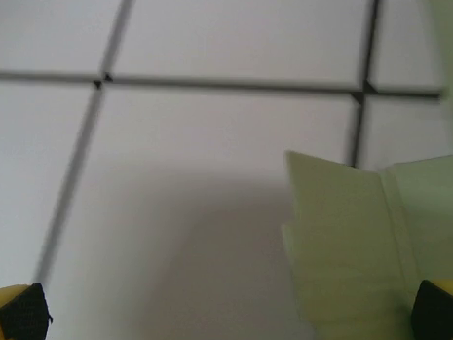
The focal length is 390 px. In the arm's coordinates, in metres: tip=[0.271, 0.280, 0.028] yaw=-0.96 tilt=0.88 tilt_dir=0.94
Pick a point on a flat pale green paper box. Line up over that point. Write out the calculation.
Flat pale green paper box: pixel (349, 245)
Spot straight below the gripper: (253, 303)
Error right in the image ≈ 0.028 m
Error up in the image ≈ 0.014 m
Image right, in the arm's axes = (cos(yaw), sin(yaw)) = (cos(-0.96), sin(-0.96)) = (0.574, -0.819)
Image up, in the arm's axes = (-sin(yaw), cos(yaw)) = (0.819, 0.574)
Move = error right * image right + error up * image up = 0.028 * (0.574, -0.819) + 0.014 * (0.819, 0.574) = (0.028, -0.015) m
New position = tip + move = (0.271, 0.280) + (0.028, -0.015) = (0.299, 0.265) m
Length of the move = sqrt(0.028^2 + (-0.015)^2) = 0.032 m
Lined up already (within 0.02 m)? 0.032 >= 0.02, so no
